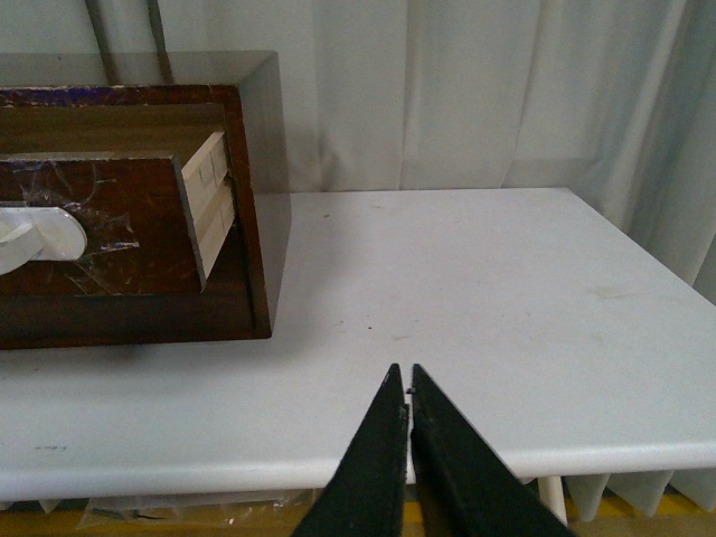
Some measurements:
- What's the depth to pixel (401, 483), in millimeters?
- about 70 mm
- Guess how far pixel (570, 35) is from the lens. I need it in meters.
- about 0.577 m
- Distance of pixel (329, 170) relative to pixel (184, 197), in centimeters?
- about 46.2 cm
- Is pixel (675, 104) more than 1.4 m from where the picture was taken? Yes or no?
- no
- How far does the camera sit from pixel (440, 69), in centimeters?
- about 59.0 cm
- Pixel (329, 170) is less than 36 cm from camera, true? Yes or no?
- no
